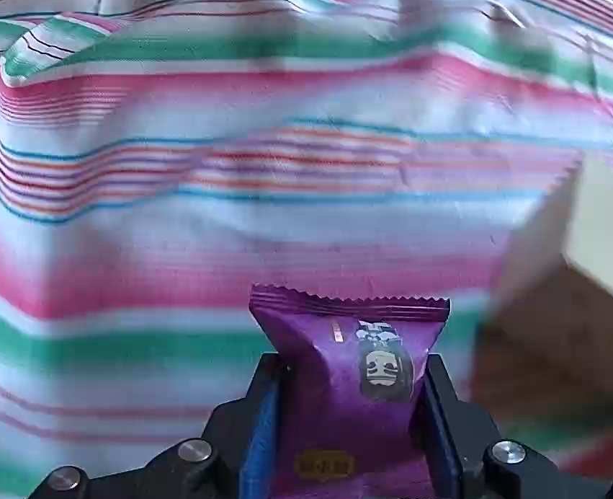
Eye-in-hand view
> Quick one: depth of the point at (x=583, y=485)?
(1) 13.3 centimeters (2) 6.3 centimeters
2
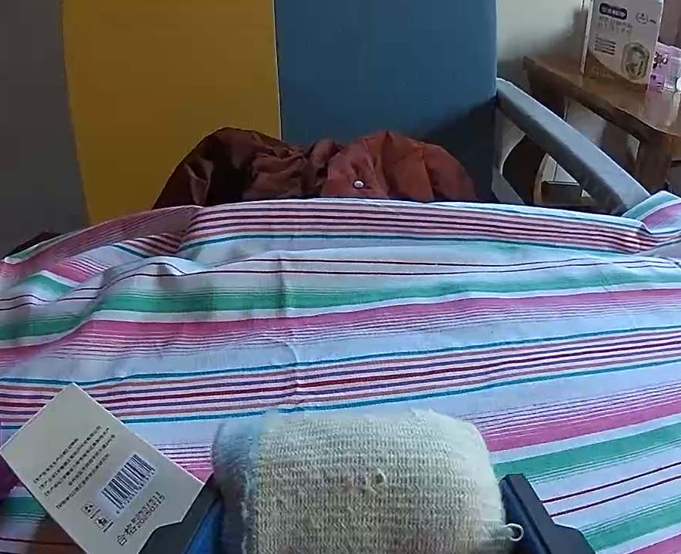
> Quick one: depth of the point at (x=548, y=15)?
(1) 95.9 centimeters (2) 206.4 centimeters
1
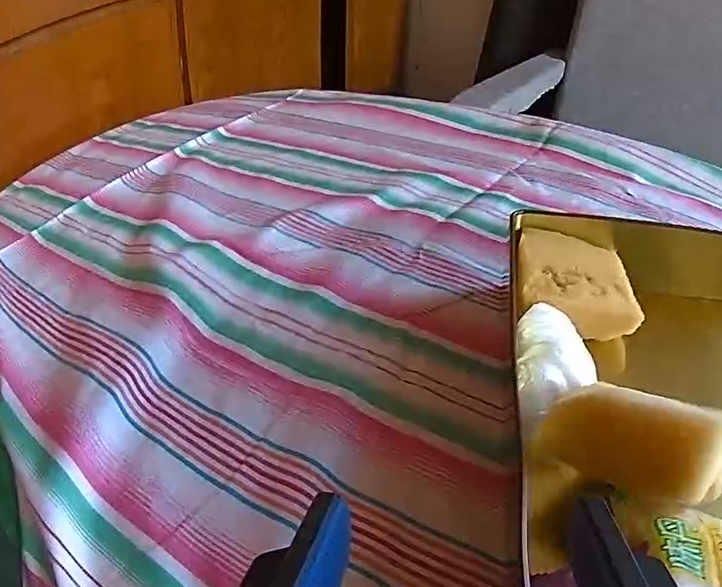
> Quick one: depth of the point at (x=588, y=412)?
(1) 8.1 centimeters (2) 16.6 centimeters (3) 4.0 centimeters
2
